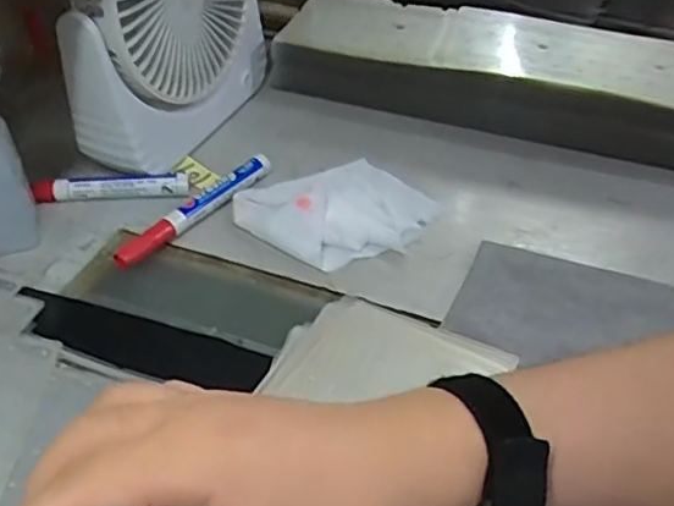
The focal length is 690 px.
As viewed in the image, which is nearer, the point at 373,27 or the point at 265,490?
the point at 265,490

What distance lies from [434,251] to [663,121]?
0.21 m

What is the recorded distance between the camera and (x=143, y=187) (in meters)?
0.52

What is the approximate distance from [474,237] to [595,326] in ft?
0.35

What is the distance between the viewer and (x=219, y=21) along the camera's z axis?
1.833ft

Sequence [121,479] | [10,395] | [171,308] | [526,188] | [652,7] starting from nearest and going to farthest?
1. [121,479]
2. [10,395]
3. [171,308]
4. [526,188]
5. [652,7]

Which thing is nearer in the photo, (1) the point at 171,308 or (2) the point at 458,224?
(1) the point at 171,308

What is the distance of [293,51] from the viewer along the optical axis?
1.984 feet

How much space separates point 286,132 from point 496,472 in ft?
1.35

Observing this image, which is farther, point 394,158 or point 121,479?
point 394,158

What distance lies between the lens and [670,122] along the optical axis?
0.52m

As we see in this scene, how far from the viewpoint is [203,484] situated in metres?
0.23

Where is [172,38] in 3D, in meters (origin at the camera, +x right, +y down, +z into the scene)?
(-0.123, -0.161, 0.511)

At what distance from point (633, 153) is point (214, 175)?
0.34m

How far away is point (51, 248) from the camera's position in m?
0.48

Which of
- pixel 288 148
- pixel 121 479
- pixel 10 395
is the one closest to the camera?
pixel 121 479

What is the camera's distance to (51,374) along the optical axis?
0.39m

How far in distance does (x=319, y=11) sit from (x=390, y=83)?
0.12 meters

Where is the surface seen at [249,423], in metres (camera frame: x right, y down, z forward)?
(-0.030, 0.059, 0.242)

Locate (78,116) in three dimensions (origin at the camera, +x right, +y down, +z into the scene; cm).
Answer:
(-19.1, -10.1, 50.7)

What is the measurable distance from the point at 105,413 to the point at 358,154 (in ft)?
1.24

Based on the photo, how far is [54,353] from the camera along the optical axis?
0.40 m

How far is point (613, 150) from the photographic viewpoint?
55.5 cm
